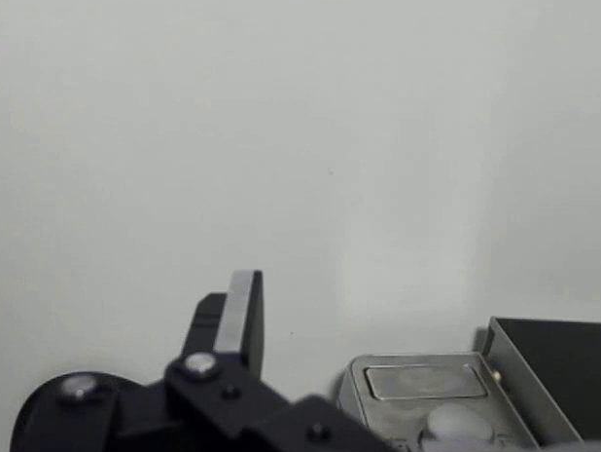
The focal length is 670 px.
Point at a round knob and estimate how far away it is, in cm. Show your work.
Pixel: (451, 422)
Opposite edges: (425, 421), (489, 423)
Size in the image = √((489 − 425)² + (423 − 421)²) = 64 px
Actual size ≈ 2.9 cm
Distance = focal length × actual size ÷ size in the image = 670 × 2.9 ÷ 64 = 30.4 cm
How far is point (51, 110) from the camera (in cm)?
30.7
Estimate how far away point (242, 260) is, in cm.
34.8
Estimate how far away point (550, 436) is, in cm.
30.2
